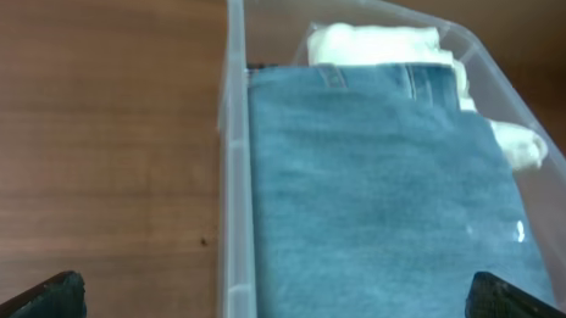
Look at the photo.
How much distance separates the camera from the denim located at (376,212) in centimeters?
22.1 cm
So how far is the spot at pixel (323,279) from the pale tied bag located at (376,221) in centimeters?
I can't see the pale tied bag here.
